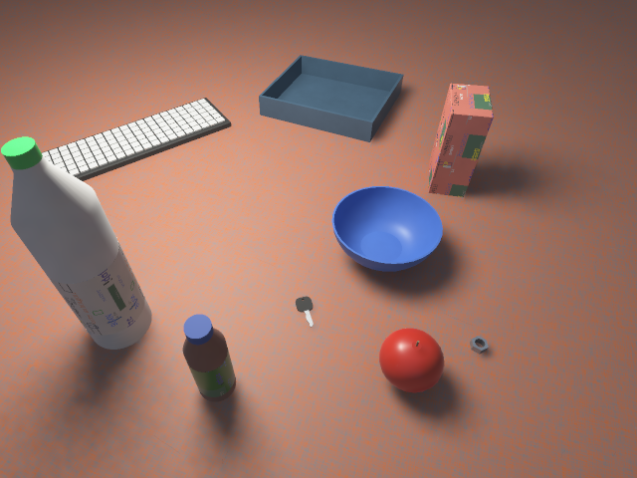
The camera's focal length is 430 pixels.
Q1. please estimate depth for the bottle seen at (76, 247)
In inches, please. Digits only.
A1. 17.0

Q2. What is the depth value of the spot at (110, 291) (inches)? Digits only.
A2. 19.7

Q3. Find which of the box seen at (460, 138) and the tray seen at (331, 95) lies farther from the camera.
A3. tray

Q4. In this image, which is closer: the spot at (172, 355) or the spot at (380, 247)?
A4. spot at (172, 355)

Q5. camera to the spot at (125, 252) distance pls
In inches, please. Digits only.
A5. 27.4

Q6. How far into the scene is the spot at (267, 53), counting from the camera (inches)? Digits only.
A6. 47.0

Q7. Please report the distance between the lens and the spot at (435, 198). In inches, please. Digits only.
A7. 31.6

